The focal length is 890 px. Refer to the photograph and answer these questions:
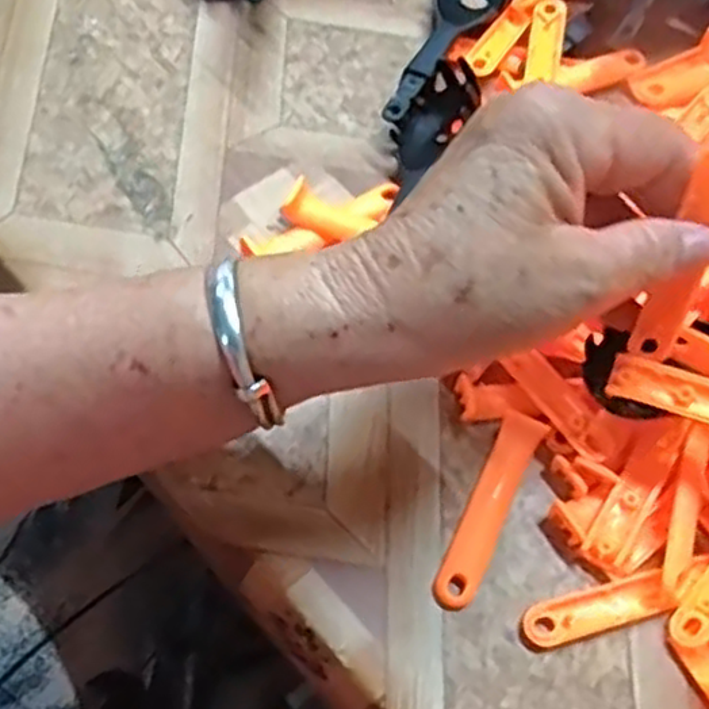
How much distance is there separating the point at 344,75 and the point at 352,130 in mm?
32

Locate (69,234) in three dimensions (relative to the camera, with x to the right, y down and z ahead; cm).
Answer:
(-11.9, -5.0, 36.8)

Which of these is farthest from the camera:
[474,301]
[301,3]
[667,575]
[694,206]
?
[301,3]

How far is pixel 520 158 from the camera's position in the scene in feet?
0.829

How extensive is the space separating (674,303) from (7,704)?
0.352m

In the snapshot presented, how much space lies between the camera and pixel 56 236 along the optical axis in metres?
0.367

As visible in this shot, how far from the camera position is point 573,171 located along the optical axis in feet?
0.846

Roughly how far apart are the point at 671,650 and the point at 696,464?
67 millimetres

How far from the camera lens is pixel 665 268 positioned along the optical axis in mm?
275

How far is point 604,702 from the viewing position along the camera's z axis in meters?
0.304

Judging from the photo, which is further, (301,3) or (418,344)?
(301,3)

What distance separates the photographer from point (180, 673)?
1.534 feet

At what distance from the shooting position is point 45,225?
0.369m

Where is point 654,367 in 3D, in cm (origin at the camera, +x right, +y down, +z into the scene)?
(10.3, 0.5, 31.7)

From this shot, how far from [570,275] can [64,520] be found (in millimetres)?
318

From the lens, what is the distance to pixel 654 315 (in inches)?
12.24

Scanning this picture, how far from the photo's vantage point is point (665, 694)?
309 millimetres

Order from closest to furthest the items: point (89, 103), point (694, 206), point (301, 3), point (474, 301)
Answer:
point (474, 301) → point (694, 206) → point (89, 103) → point (301, 3)

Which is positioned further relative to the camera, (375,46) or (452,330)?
(375,46)

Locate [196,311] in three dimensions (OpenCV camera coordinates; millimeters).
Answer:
(-45, -12, 253)

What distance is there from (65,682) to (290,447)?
0.662 ft

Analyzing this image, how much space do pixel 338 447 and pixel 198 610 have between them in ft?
0.624

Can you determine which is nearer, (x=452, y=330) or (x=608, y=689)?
(x=452, y=330)
